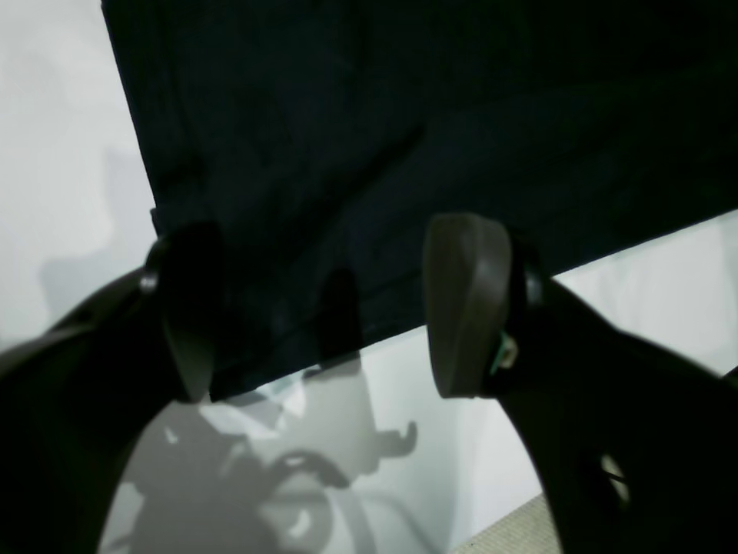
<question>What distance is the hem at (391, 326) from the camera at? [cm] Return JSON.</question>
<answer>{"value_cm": 21.3}</answer>
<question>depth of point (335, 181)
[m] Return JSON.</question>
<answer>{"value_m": 0.201}</answer>
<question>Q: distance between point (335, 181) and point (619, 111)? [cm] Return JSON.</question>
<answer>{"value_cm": 18.2}</answer>
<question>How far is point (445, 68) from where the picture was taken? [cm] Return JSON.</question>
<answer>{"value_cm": 22.3}</answer>
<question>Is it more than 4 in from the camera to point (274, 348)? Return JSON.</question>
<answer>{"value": true}</answer>
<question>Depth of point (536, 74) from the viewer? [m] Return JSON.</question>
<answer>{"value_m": 0.244}</answer>
